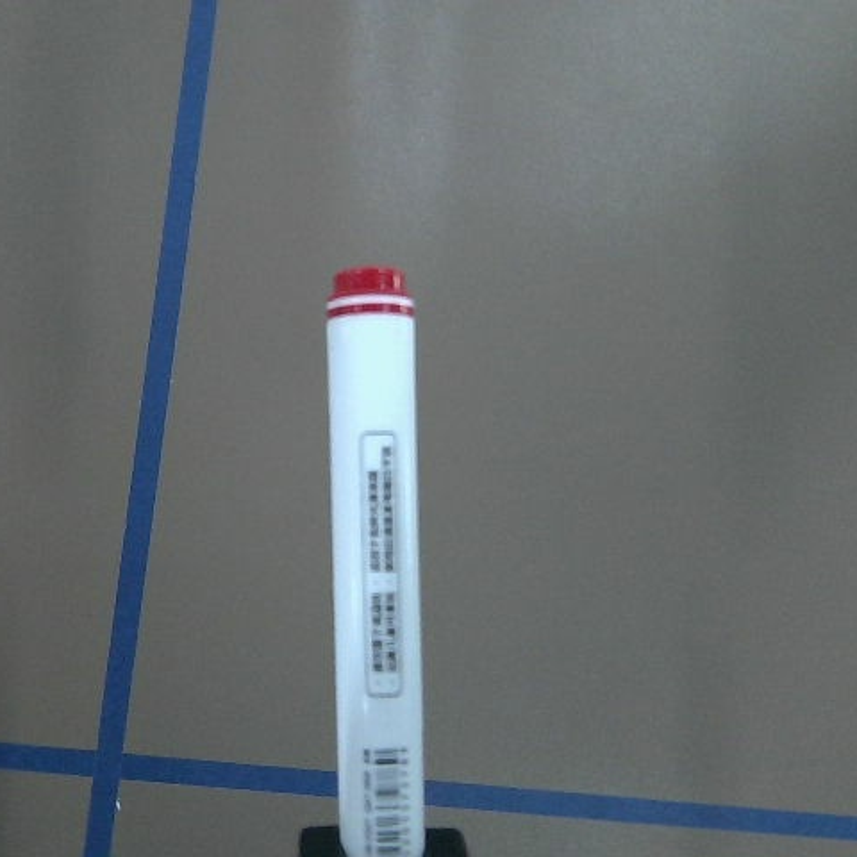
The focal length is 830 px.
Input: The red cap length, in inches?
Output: Around 0.5 inches.
